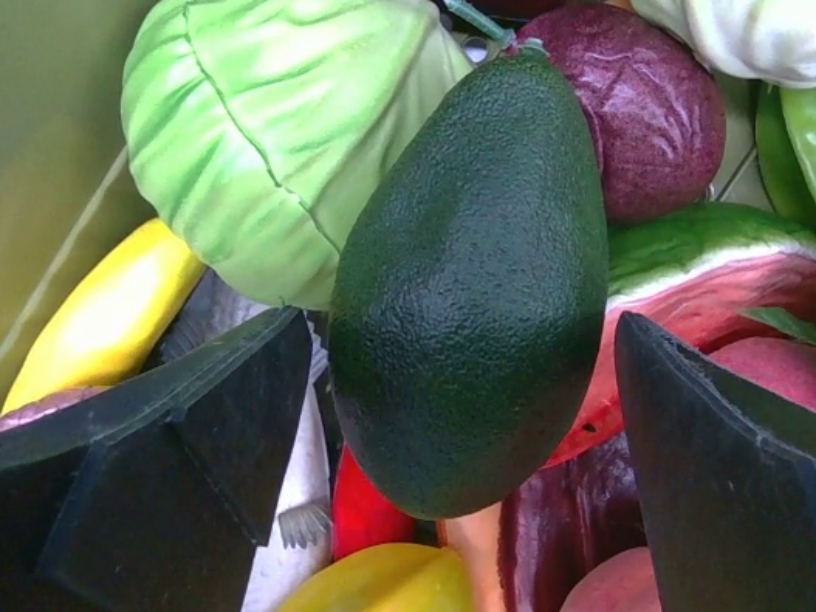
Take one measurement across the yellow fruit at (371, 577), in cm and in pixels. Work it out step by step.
True size ~ 4.6 cm
Opposite edges: (312, 577), (468, 577)
Size in pixels = 468 - 312 = 156 px
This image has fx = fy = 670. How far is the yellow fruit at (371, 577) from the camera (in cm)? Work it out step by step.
Depth = focal length * true size / size in pixels = 670 * 4.6 / 156 = 19.8 cm
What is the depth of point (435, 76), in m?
0.172
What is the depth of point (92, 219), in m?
0.207
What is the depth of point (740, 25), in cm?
14.8
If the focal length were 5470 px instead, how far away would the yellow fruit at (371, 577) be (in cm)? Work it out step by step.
Depth = focal length * true size / size in pixels = 5470 * 4.6 / 156 = 161.3 cm
